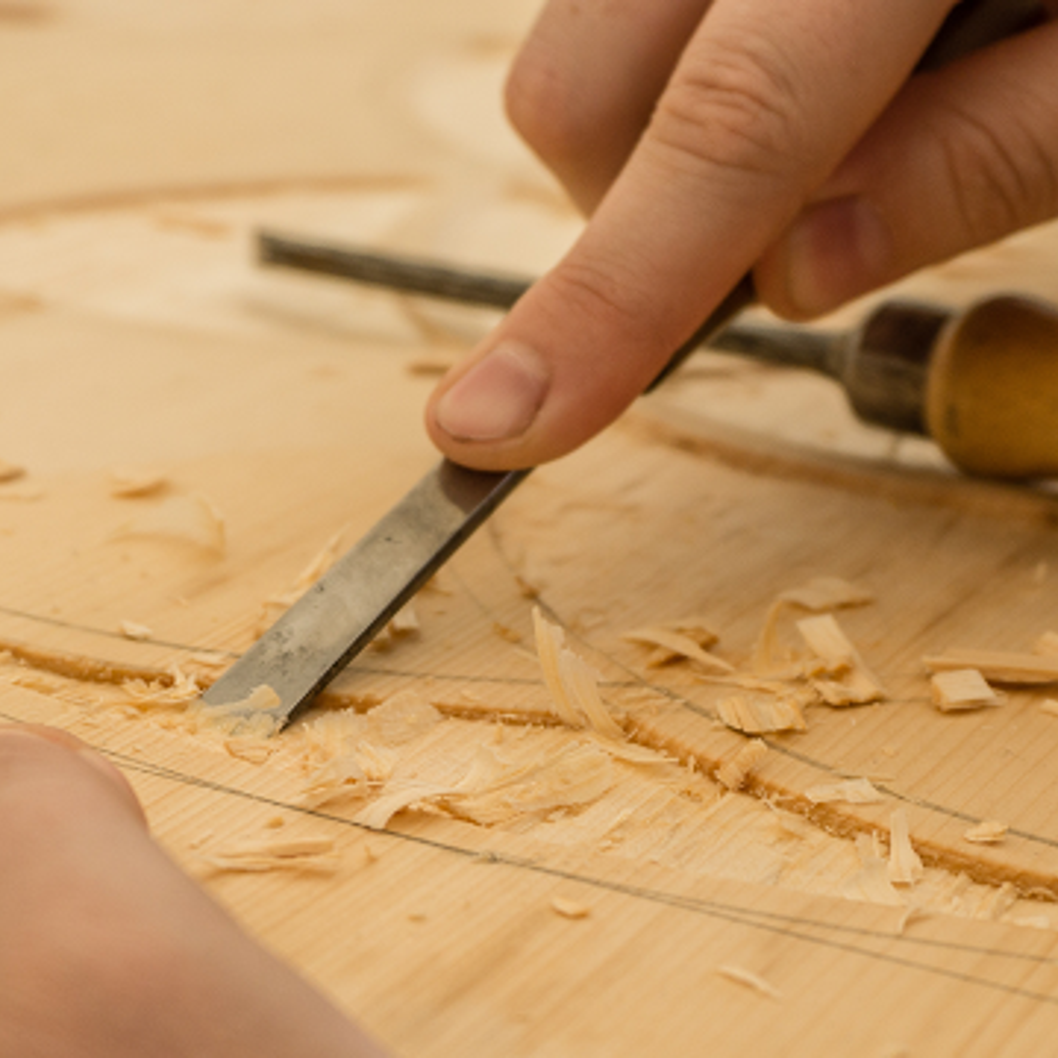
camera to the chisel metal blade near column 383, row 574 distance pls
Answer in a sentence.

The distance between the lens and the chisel metal blade near column 383, row 574 is 21.4 cm.

